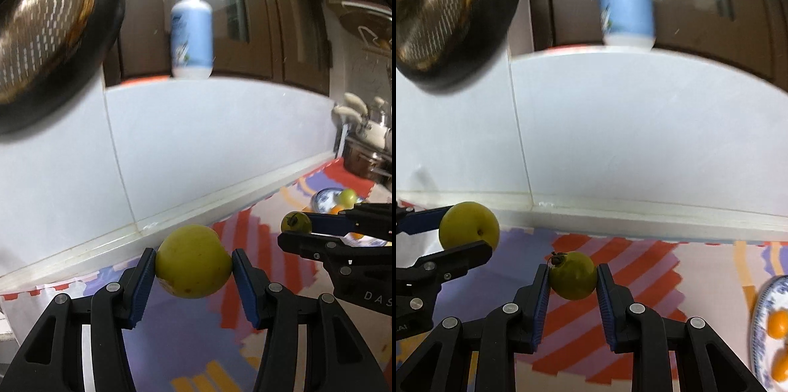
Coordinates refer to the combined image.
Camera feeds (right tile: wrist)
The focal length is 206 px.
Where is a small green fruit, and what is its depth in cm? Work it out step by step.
Location: (573, 276)
Endpoints: (548, 276), (597, 275)
Size in the image = √((597 − 548)² + (276 − 275)²) = 49 px
Real size ≈ 2.6 cm
Depth = focal length × real size / size in the image = 206 × 2.6 / 49 = 10.9 cm
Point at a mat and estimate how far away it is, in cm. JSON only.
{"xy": [659, 286], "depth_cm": 22.1}
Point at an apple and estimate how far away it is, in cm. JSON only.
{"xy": [469, 224], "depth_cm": 13.0}
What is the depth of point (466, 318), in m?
0.200
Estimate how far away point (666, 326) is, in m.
0.067
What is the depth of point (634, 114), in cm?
19.1
